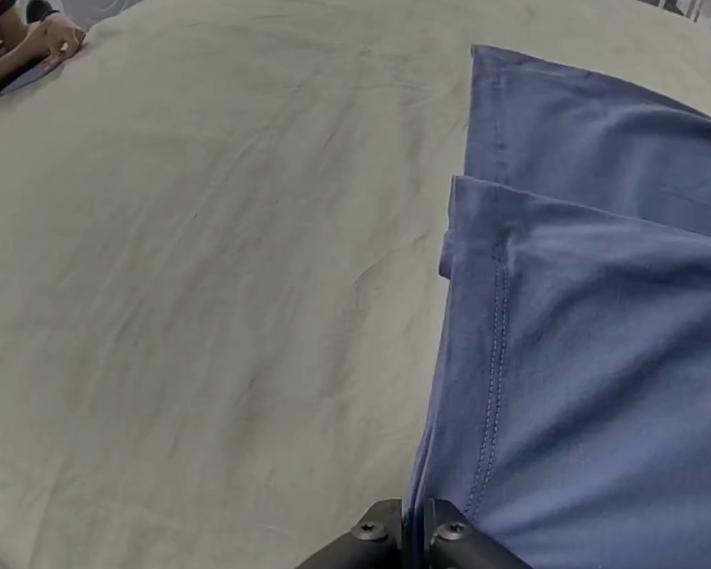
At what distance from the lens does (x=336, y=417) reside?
0.435ft

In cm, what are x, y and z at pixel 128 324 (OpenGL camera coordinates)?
(-10.2, -1.5, -16.0)

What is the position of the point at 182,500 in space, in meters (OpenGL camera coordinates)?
(-0.063, -0.073, -0.118)

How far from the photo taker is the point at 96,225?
0.20 m

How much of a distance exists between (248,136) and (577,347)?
21.3 centimetres

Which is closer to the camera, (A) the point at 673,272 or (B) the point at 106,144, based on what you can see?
(A) the point at 673,272

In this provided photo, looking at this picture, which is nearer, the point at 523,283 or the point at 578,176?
the point at 523,283

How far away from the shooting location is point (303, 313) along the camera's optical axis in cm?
15.6

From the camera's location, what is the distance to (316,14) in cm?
39.2

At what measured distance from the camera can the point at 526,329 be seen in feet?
0.46

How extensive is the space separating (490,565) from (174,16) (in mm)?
720

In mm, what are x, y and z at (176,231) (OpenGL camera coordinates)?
(-90, 28, -189)

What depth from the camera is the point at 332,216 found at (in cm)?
18.4

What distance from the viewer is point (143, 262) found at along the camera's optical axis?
0.18 m

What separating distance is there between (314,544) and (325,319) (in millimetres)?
82

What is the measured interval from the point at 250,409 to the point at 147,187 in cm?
15.4

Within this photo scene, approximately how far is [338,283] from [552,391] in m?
0.09

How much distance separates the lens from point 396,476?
11.9 centimetres

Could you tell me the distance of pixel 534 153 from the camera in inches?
8.01

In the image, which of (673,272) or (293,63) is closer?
(673,272)

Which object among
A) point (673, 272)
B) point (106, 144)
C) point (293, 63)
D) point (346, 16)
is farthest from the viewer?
point (346, 16)

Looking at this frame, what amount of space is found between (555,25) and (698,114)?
8.24 inches

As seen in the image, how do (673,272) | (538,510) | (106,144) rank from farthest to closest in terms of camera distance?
(106,144) → (673,272) → (538,510)
